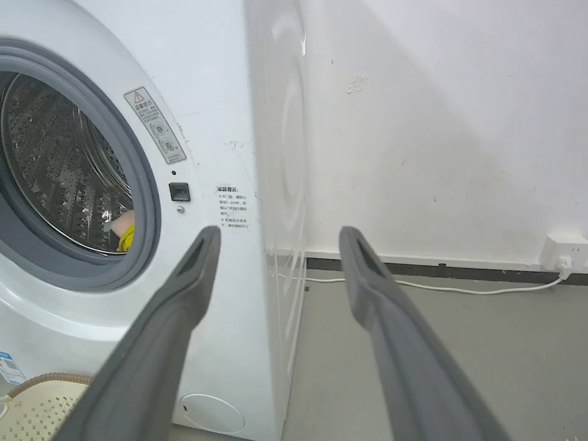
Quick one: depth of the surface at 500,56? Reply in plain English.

The camera is 65.7 cm from the surface at 500,56.

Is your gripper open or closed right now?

It's open.

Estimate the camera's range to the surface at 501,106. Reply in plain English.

I'd say 70.1 cm.

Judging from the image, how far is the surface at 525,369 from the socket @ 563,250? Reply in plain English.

I get 35.6 cm.

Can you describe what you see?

I see a white front-loading washing machine with its drum open and something yellow inside, a woven-looking basket below it, and a white cable running along the floor to an outlet on a white wall.

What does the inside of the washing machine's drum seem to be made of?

It seems to be made of shiny metal.

